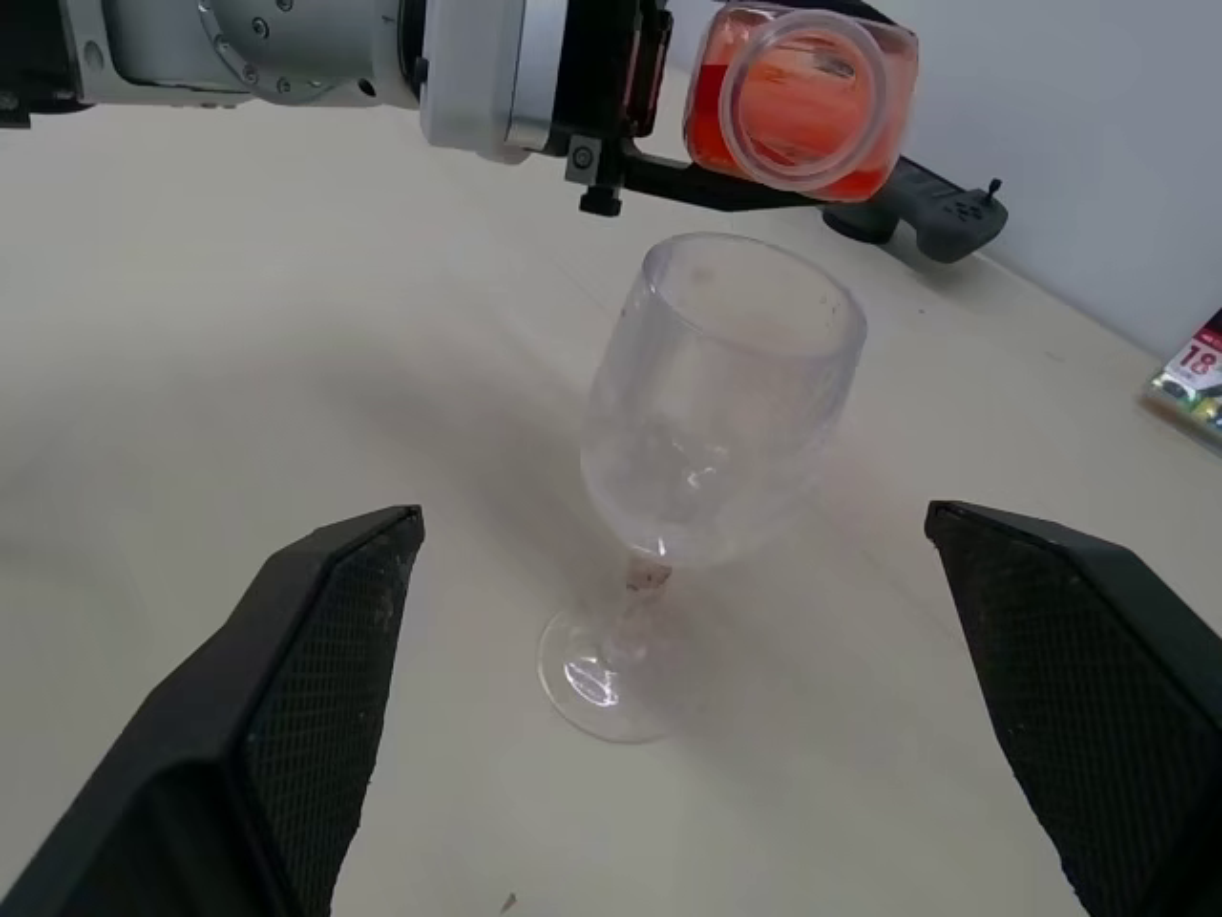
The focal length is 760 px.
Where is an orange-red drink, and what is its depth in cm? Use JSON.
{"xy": [772, 106], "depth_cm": 20.0}
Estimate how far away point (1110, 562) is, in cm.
7.5
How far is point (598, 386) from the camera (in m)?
0.22
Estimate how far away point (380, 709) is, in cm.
8.5
